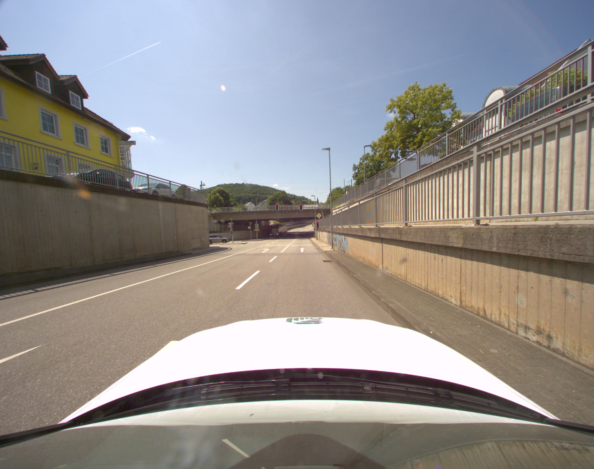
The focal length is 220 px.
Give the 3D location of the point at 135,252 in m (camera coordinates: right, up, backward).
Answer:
(-9.80, -1.10, -13.12)

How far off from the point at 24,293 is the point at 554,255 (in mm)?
11014

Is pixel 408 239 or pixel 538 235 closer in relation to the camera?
pixel 538 235

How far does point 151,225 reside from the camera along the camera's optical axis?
14.6 metres

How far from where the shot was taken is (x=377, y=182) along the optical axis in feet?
60.9

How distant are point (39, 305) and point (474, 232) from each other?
345 inches

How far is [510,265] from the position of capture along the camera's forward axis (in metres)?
2.91

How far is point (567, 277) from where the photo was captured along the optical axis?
7.42 ft

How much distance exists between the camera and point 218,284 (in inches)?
263

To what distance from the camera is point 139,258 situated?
43.9 feet

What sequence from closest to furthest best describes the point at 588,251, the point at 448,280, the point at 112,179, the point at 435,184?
the point at 588,251
the point at 448,280
the point at 435,184
the point at 112,179

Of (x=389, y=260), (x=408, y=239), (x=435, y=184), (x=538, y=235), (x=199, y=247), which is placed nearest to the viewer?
(x=538, y=235)

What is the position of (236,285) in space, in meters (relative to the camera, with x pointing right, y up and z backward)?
(-1.90, -1.53, -6.54)

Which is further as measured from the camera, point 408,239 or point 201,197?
point 201,197

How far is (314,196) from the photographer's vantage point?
41.5m

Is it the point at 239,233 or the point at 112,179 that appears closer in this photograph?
the point at 112,179

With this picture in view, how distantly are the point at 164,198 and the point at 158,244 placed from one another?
3269 mm

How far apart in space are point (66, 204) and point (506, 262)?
14268mm

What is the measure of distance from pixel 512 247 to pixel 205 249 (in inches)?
848

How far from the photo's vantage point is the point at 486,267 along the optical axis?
3.26 metres

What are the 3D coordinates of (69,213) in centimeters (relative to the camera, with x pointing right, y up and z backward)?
(-988, 84, -949)

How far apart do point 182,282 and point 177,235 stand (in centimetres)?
1196

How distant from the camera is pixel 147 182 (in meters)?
14.5
